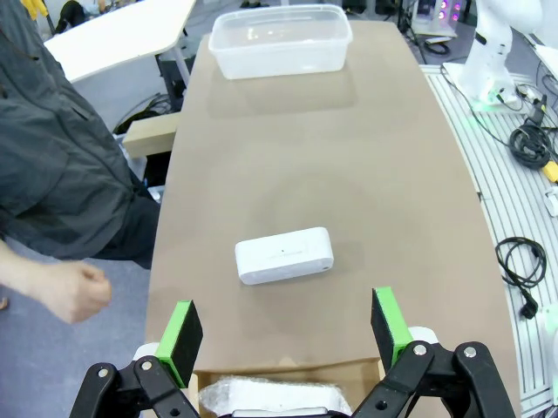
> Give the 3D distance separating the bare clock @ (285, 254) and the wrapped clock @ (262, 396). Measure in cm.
Around 18.8 centimetres.
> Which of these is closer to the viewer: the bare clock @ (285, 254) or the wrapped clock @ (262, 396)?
The wrapped clock.
